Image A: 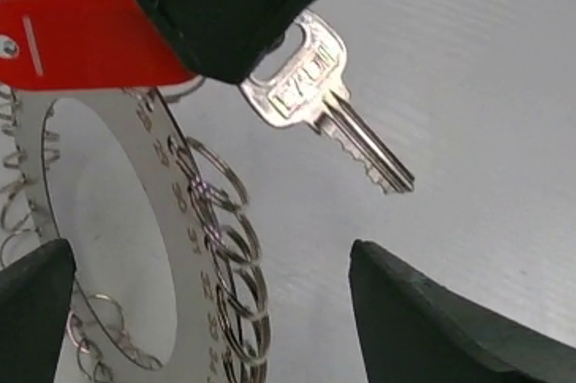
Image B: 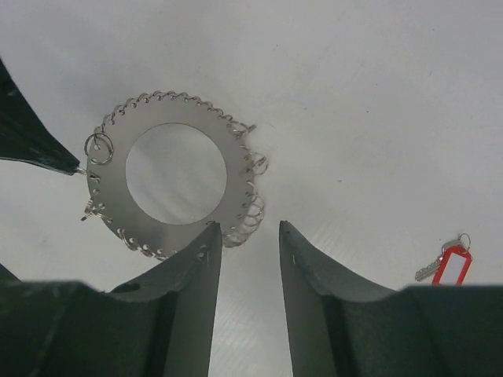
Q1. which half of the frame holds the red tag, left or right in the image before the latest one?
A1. left

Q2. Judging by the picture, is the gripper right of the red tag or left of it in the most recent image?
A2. left

